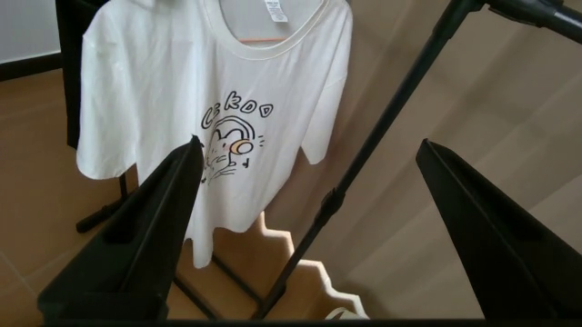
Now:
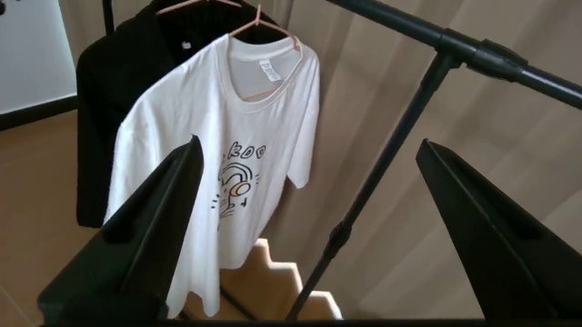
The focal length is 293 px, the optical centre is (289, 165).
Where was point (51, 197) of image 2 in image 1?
[43, 153]
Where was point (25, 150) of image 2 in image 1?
[17, 104]
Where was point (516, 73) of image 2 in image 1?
[548, 15]
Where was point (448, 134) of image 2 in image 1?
[456, 105]
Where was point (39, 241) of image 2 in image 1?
[31, 195]
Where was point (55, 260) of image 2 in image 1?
[47, 215]
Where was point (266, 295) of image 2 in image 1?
[258, 262]
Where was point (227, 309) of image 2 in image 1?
[218, 272]
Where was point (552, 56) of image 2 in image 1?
out of view
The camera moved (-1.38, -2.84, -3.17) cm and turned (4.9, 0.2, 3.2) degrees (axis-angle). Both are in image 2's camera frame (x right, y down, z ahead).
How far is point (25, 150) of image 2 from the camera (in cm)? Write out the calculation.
Match in image 1: (17, 104)
Lens distortion: small
Corrected for the turn = (17, 104) rotated by (-4.9, -0.2, -3.2) degrees = (16, 145)
Shift in x = 16 − 25 = -9 px, too small to triangulate
Estimated depth ≈ 143.0 cm
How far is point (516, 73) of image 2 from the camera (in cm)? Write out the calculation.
Match in image 1: (548, 15)
Lens distortion: too large to triangulate
Estimated depth ≈ 30.3 cm
